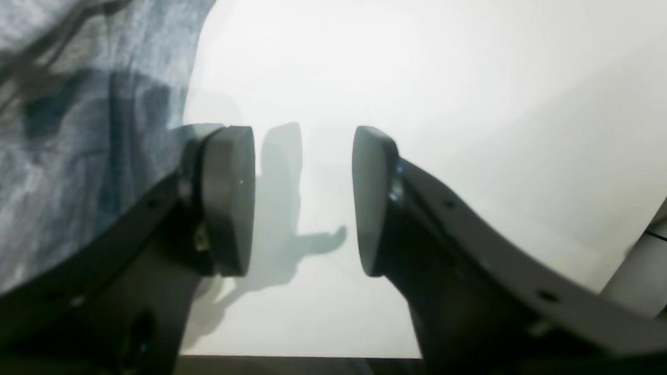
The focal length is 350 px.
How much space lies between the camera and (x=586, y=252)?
0.316 m

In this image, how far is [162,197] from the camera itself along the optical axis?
0.082 metres

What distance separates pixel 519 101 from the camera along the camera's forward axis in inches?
7.83

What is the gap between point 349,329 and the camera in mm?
226

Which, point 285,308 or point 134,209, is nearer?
point 134,209

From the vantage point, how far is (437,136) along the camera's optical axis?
185 millimetres

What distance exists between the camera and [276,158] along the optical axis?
0.501 ft

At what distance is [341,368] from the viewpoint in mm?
238

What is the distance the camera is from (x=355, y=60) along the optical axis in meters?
0.148

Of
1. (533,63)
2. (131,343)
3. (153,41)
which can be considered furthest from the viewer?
(533,63)

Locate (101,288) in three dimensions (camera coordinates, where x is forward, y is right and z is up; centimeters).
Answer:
(5.6, -3.7, -1.6)

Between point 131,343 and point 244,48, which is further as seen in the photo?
point 244,48

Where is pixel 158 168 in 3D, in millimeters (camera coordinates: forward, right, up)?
(131, -66, 7)

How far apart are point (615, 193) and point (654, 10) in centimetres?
14.1

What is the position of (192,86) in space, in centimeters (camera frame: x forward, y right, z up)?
(12.6, -5.2, 3.7)

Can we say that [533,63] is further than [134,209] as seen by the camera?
Yes

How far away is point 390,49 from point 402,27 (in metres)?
0.010

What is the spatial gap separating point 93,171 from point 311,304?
0.130 metres

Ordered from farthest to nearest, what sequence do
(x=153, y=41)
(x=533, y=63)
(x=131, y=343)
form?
(x=533, y=63), (x=153, y=41), (x=131, y=343)

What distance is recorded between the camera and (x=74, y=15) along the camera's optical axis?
0.095 metres

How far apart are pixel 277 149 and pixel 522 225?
19.5cm

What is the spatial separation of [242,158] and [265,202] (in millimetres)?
71

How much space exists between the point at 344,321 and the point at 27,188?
172mm
